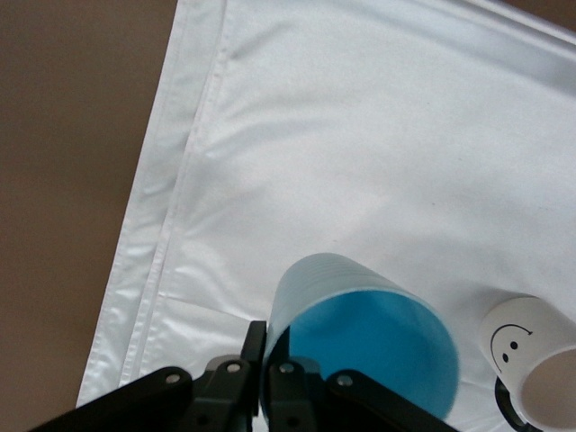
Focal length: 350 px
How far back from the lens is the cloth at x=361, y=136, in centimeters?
~31.8 centimeters
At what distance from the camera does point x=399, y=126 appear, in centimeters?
~31.4 centimeters
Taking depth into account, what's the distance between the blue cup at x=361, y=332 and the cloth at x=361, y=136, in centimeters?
~18.1 centimeters
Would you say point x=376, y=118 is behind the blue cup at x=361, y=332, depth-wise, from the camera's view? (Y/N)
Y
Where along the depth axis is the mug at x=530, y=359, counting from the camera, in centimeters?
~30.6 centimeters
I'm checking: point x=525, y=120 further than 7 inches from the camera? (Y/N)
Y
